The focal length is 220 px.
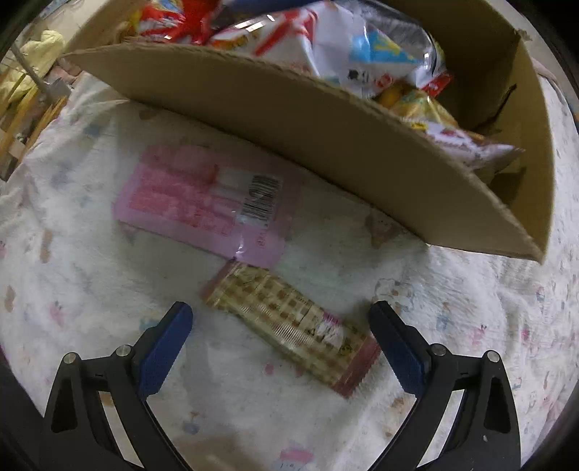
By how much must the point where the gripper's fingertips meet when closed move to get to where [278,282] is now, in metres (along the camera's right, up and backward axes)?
(-0.002, 0.016, 0.019)

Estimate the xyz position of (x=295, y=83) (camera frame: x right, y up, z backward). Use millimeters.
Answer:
(4, 42, -49)

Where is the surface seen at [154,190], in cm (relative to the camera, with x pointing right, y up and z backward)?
(-7.5, 3.0, -11.5)

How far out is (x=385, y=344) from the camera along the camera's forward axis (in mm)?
85

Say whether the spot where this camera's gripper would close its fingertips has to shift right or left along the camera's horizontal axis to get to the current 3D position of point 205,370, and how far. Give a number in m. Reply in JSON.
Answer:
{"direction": "left", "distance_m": 0.039}

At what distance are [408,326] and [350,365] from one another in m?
0.040

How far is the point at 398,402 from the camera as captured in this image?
0.299ft

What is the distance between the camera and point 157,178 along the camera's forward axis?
0.383 ft

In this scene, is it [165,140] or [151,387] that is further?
[165,140]

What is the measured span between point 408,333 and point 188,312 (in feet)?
0.322

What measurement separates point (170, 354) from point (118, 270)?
0.208 ft

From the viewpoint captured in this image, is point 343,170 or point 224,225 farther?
point 224,225

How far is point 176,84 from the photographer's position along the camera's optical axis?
0.256 feet

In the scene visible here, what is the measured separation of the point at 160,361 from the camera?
6.9cm

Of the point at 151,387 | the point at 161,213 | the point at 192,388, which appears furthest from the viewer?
the point at 161,213

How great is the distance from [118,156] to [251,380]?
6.51 inches

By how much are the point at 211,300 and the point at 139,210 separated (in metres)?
0.069

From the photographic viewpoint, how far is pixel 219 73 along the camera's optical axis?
58 mm

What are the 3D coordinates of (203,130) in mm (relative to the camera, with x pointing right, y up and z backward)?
(-49, 70, -124)

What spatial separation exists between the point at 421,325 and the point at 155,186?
17.8 cm

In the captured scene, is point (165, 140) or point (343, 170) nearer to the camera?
point (343, 170)

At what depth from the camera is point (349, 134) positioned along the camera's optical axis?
62 mm

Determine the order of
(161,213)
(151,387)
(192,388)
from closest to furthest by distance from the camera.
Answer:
(151,387)
(192,388)
(161,213)

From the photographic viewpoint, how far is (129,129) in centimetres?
12.2

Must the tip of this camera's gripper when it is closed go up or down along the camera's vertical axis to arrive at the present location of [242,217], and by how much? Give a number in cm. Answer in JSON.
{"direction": "up", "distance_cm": 4.9}

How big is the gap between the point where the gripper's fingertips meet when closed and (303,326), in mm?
27

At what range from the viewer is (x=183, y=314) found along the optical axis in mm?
91
